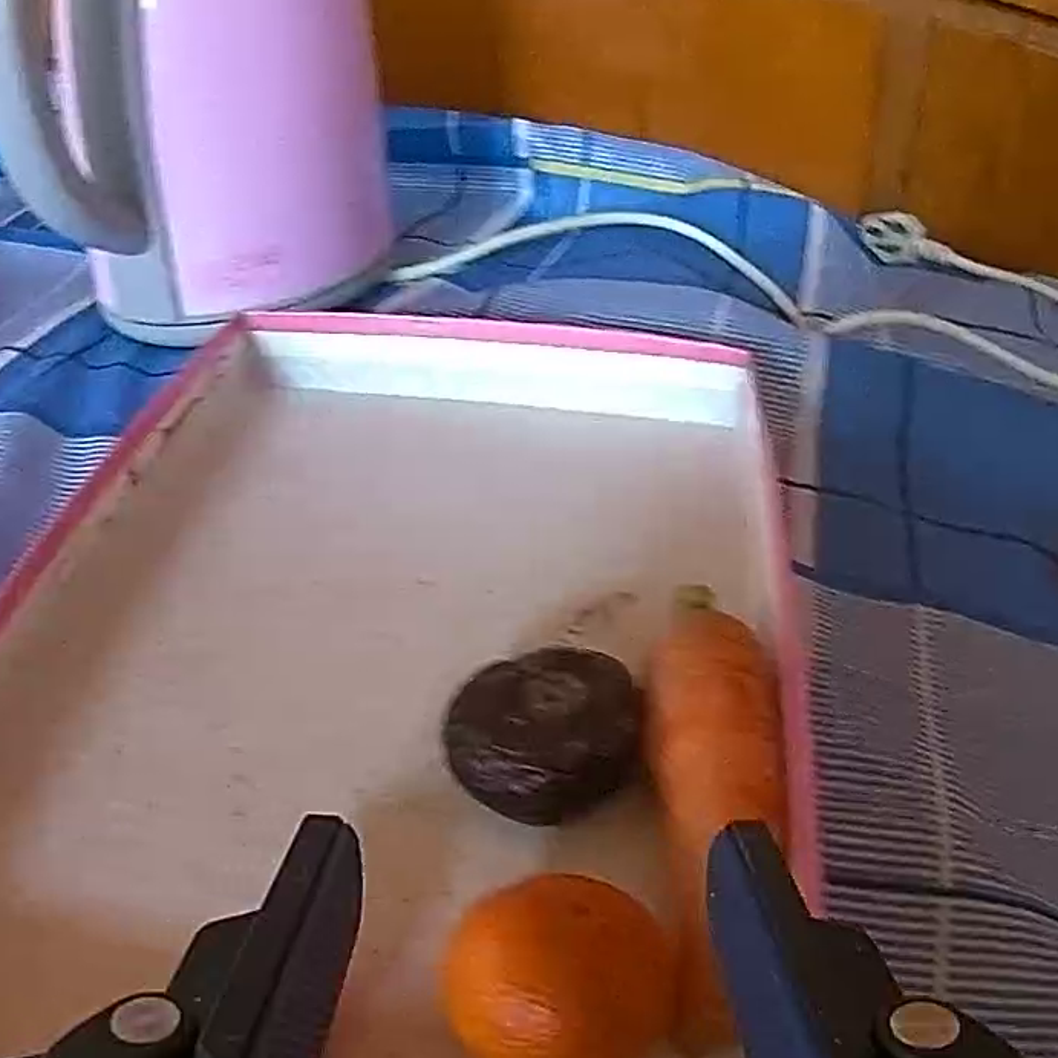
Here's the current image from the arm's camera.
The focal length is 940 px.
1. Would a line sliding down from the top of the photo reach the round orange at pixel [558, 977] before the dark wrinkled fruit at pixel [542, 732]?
no
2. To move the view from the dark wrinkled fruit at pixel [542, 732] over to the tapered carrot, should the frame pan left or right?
right
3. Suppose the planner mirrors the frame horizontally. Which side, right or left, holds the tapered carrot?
left
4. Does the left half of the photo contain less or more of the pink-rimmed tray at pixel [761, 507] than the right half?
less
